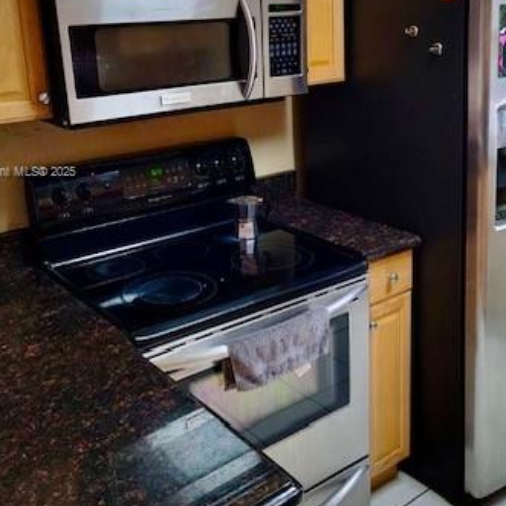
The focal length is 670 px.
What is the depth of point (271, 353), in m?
1.656
